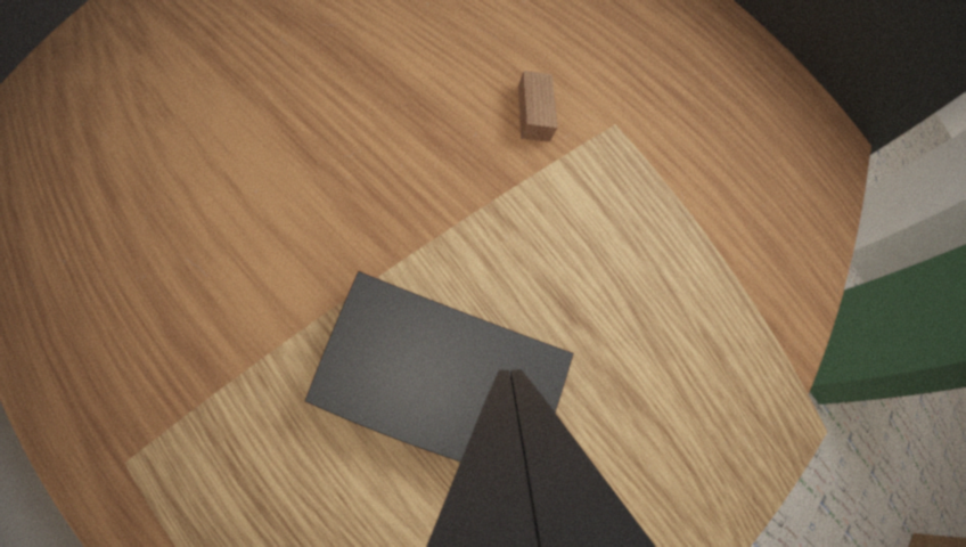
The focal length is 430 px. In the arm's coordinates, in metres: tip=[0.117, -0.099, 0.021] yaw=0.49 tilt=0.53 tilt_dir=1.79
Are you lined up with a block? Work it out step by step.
Block: at (537, 106)
Going straight down, the gripper lands at: (472, 390)
Offset right in the picture ≈ 0.051 m
Offset up in the picture ≈ 0.196 m
Picture right, in the arm's axes = (cos(yaw), sin(yaw)) = (cos(0.49), sin(0.49)) = (0.882, 0.471)
Picture up, in the arm's axes = (-sin(yaw), cos(yaw)) = (-0.471, 0.882)
Move = offset right * picture right + offset up * picture up = 0.051 * (0.882, 0.471) + 0.196 * (-0.471, 0.882) = (-0.047, 0.197) m
New position = tip + move = (0.117, -0.099) + (-0.047, 0.197) = (0.070, 0.098) m
Distance to move = sqrt((-0.047)^2 + 0.197^2) = 0.203 m
Lined up (within 0.02 m)? 0.203 >= 0.02, so no
